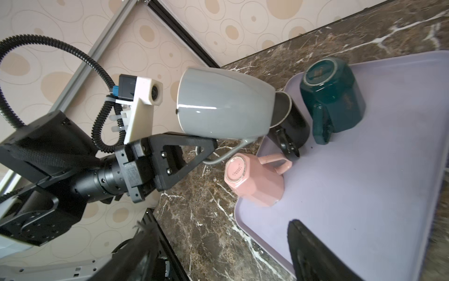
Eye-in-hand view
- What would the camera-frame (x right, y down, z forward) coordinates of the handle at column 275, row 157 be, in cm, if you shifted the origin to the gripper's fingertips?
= 9.3, -1.9, 19.3
